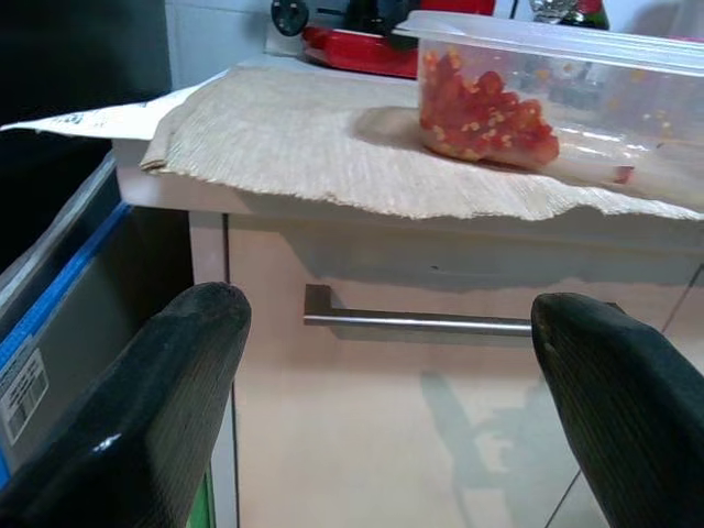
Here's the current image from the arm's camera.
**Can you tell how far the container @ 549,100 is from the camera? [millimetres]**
The camera sees the container @ 549,100 at a depth of 196 mm.

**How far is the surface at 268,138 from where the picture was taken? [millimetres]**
The surface at 268,138 sits 232 mm from the camera.

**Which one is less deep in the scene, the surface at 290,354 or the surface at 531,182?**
The surface at 290,354 and the surface at 531,182 differ in depth, and the closer of them is the surface at 531,182.

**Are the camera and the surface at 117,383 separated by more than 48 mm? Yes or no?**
Yes

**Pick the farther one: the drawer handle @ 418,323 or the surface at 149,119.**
Comparing the drawer handle @ 418,323 with the surface at 149,119, the object at greater depth is the drawer handle @ 418,323.

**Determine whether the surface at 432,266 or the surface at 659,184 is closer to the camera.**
Of the surface at 432,266 and the surface at 659,184, the shallower in depth is the surface at 659,184.

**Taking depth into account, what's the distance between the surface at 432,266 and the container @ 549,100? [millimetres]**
The distance from the surface at 432,266 to the container @ 549,100 is 107 mm.

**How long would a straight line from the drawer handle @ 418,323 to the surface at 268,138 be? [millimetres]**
In the real scene, the drawer handle @ 418,323 and the surface at 268,138 are separated by 133 mm, point to point.

